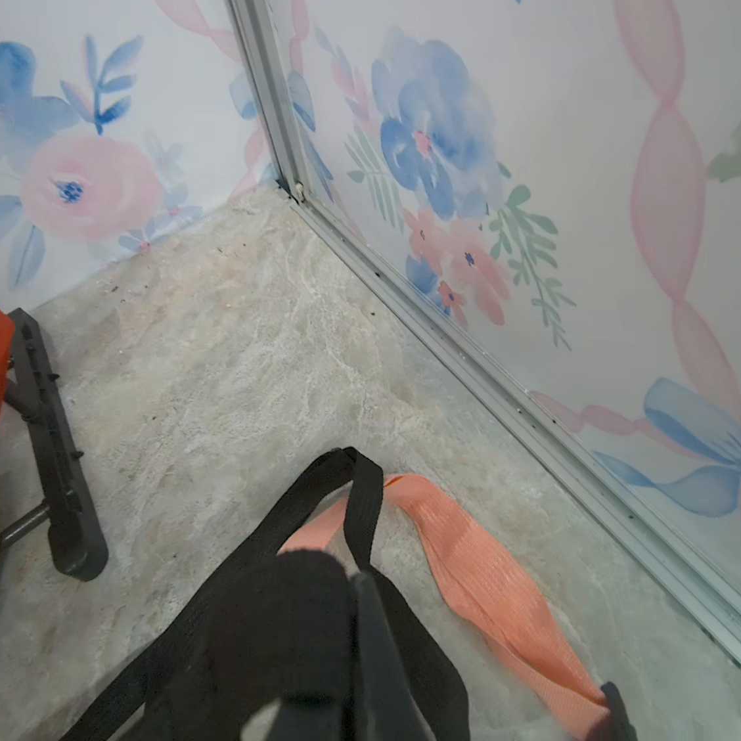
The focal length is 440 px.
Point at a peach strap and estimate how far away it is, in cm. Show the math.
Pixel: (490, 591)
Endpoints: (471, 622), (526, 572)
Span in the image = √((526 - 471)² + (622 - 572)²) = 74 px
Actual span ≈ 4.8 cm
Depth = focal length · actual span / span in the image = 440 · 4.8 / 74 = 28.5 cm
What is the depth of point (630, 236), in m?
0.245
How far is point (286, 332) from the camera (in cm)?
46.0
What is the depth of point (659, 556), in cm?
32.0
